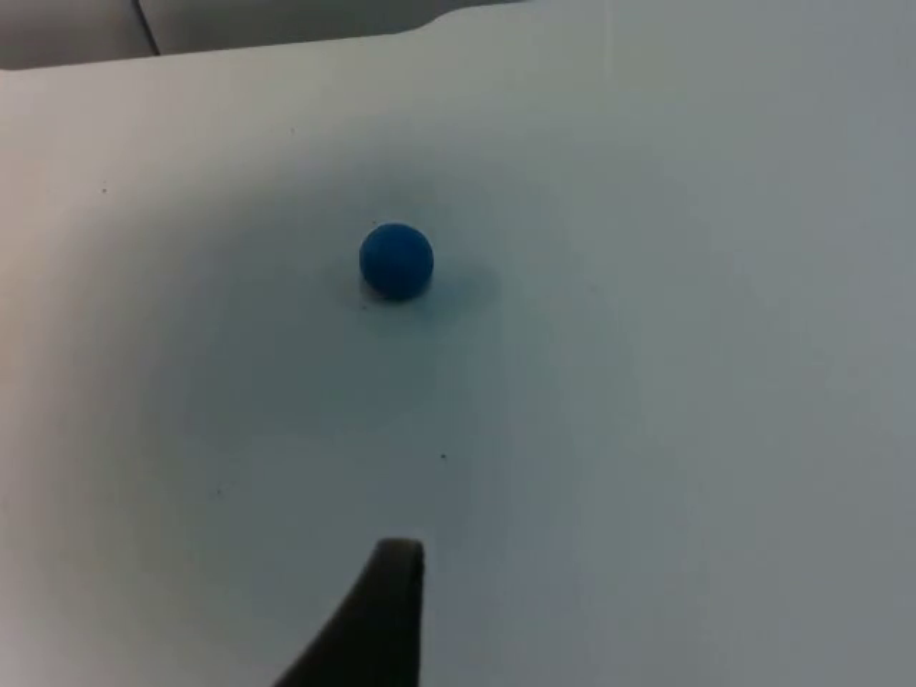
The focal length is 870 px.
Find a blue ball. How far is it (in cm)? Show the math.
Pixel: (395, 254)
Endpoints: (396, 223), (396, 299)
Span in the image = 299 - 223 = 76 px
True span ≈ 4.4 cm
Depth = focal length · true span / span in the image = 870 · 4.4 / 76 = 50.4 cm
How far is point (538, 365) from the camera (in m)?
0.48
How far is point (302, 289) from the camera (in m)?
0.54
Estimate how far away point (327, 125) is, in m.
0.65
